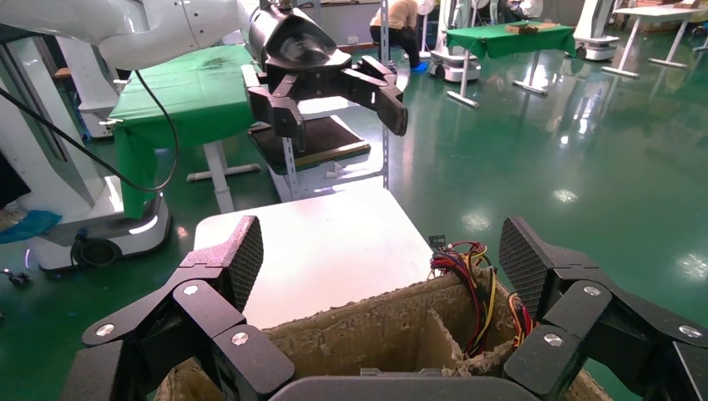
| viewer distance to the white tabletop at (316, 251) | 0.9 m |
| viewer distance to the green floor at (584, 150) | 2.8 m |
| viewer distance to the point at (473, 194) | 2.4 m |
| viewer distance to the point at (478, 209) | 2.2 m |
| viewer distance to the point at (493, 340) | 0.5 m |
| viewer distance to the worn cardboard box at (392, 322) | 0.5 m |
